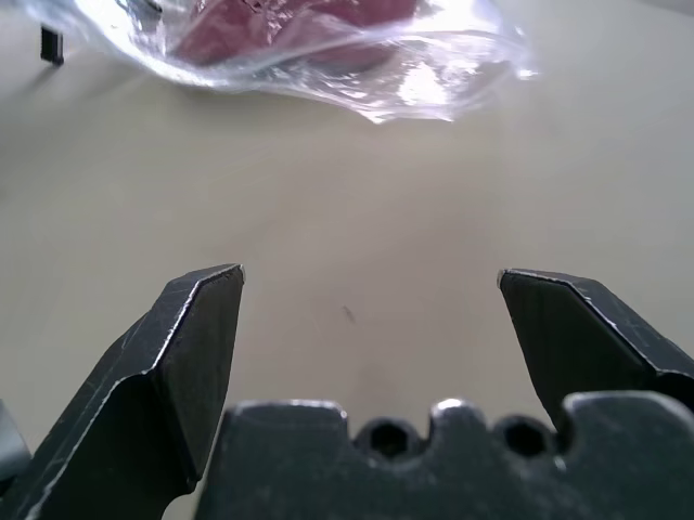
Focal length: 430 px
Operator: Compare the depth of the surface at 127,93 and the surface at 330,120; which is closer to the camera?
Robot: The surface at 330,120
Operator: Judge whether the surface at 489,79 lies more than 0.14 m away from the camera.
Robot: Yes
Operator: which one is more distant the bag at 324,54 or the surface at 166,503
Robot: The bag at 324,54
